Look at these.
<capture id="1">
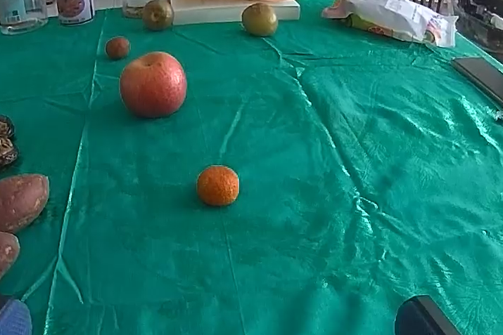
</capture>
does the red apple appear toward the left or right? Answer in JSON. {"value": "left"}
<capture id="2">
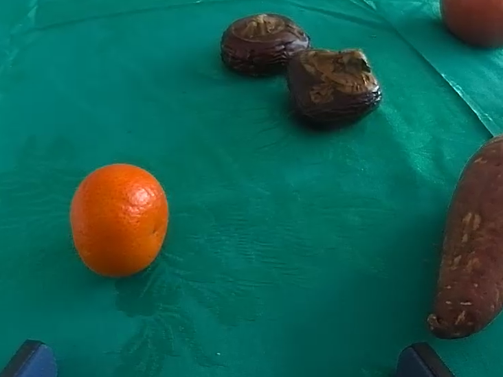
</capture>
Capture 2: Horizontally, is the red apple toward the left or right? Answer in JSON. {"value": "right"}
